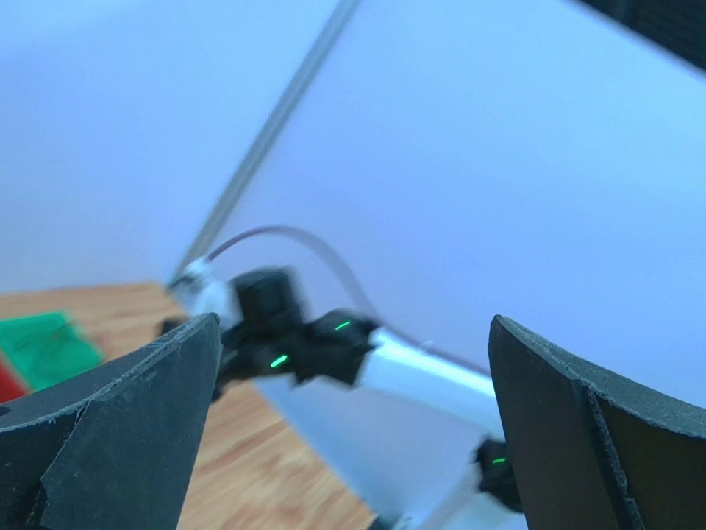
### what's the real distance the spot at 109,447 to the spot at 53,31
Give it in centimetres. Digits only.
69.6

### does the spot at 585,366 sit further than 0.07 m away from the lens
Yes.

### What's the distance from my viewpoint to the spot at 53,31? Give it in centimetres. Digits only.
59.9

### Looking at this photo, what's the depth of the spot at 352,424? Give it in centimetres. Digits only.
99.8

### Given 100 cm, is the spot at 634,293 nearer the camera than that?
Yes.

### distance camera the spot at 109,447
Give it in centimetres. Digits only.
8.2

